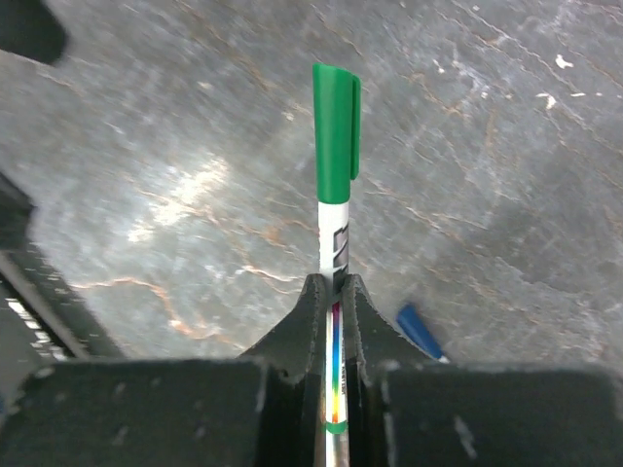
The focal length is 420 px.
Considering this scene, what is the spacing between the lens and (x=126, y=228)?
295 millimetres

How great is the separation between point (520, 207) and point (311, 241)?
0.456 feet

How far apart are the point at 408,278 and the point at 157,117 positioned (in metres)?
0.197

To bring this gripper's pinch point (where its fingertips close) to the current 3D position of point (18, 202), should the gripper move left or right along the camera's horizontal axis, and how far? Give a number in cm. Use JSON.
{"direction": "left", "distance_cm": 7.0}

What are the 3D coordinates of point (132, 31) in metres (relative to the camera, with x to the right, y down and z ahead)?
(-0.115, -0.130, 0.279)

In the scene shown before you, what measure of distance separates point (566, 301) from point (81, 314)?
0.336 meters

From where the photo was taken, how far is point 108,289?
30.1 centimetres

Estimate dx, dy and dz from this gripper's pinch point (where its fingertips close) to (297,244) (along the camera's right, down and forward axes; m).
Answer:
(-0.019, -0.010, 0.134)

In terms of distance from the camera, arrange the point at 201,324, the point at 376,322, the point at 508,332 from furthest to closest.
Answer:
1. the point at 201,324
2. the point at 508,332
3. the point at 376,322

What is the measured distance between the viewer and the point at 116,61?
0.926 feet

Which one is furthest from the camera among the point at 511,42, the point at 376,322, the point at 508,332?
the point at 508,332

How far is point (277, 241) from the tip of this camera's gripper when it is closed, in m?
0.139

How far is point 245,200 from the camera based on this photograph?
0.283m

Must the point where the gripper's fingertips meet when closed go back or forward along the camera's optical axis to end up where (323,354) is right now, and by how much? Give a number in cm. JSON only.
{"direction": "back", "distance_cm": 6.7}

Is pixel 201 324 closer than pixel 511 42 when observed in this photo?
No

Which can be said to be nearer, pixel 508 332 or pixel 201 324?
pixel 508 332

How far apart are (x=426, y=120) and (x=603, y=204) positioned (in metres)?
0.127

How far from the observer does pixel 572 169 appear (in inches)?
10.15

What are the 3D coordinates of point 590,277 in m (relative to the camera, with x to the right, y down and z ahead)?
(0.185, 0.029, 0.264)

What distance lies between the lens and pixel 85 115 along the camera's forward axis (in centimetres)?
28.9

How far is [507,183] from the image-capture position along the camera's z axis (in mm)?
263

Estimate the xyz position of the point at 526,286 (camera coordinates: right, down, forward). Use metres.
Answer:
(0.143, 0.035, 0.269)

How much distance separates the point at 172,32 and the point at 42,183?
13.5 centimetres

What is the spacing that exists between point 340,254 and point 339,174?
0.091ft

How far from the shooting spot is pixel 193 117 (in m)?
0.281

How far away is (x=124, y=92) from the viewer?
284mm

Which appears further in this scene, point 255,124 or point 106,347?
point 106,347
